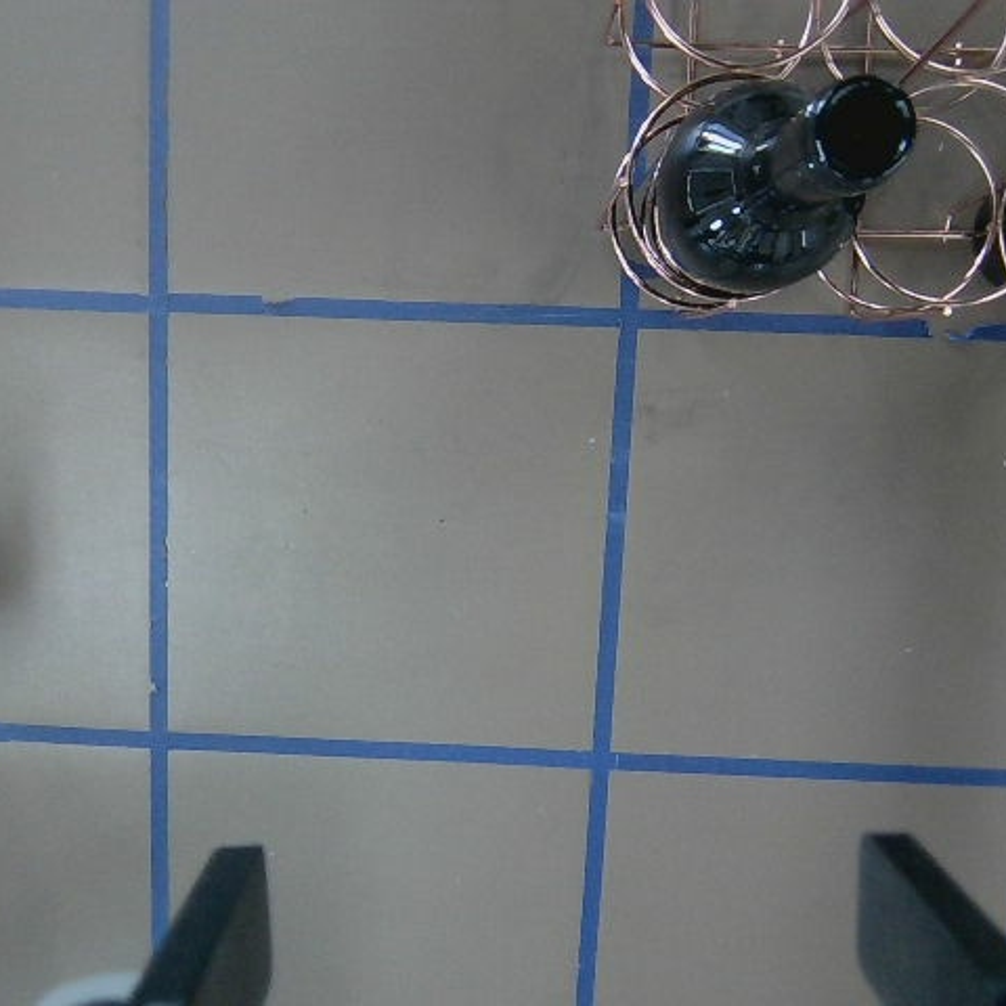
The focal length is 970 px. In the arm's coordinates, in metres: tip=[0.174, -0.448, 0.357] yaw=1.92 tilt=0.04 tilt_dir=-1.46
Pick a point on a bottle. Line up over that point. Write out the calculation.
Bottle: pixel (766, 172)
Spot straight below the gripper: (536, 555)
Error right in the picture: about 0.069 m
Error up in the picture: about 0.146 m
Picture right, in the arm's axes = (cos(yaw), sin(yaw)) = (cos(1.92), sin(1.92)) = (-0.342, 0.940)
Picture up, in the arm's axes = (-sin(yaw), cos(yaw)) = (-0.940, -0.342)
Move = error right * picture right + error up * picture up = 0.069 * (-0.342, 0.940) + 0.146 * (-0.940, -0.342) = (-0.161, 0.015) m
Target = tip + move = (0.174, -0.448) + (-0.161, 0.015) = (0.013, -0.433) m
Distance to move = sqrt((-0.161)^2 + 0.015^2) = 0.162 m
Lined up before the move (within 0.02 m)? 0.162 >= 0.02, so no
